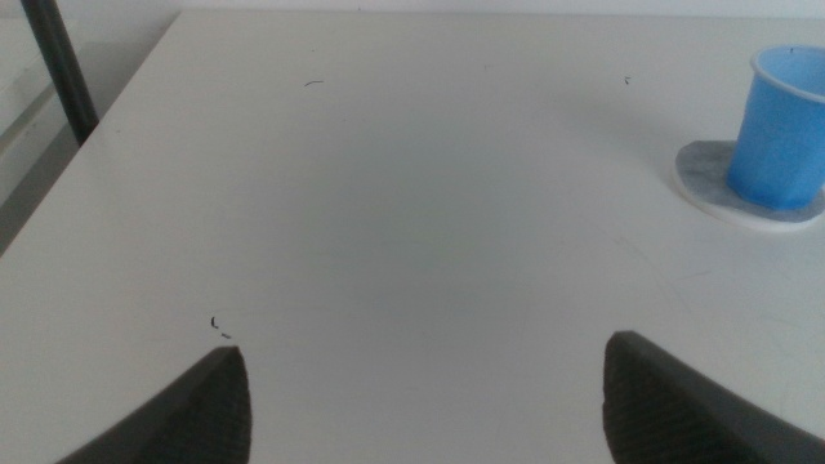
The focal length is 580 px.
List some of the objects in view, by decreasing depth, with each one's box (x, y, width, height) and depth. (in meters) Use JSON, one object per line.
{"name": "round gray coaster", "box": [674, 140, 151, 92], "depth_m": 0.361}
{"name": "blue plastic cup", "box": [727, 45, 98, 165], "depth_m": 0.316}

